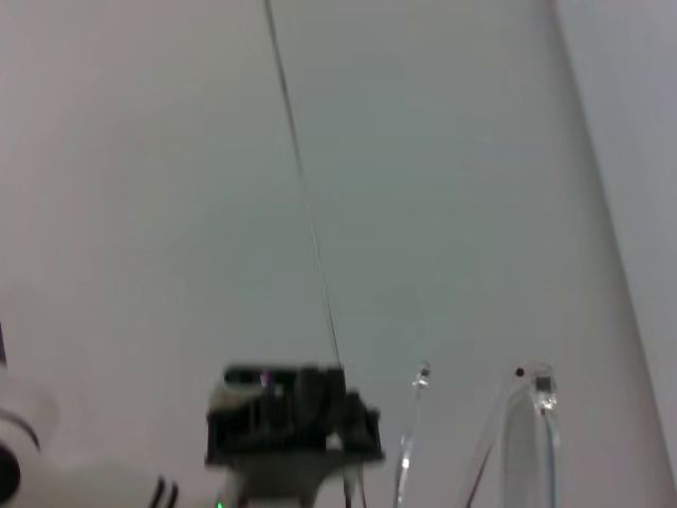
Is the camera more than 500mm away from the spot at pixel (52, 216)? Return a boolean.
true
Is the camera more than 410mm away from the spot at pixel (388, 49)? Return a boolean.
true
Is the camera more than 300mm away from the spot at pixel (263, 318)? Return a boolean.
true
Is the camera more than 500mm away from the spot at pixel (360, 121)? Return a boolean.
true
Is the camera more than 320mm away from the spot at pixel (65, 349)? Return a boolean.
true
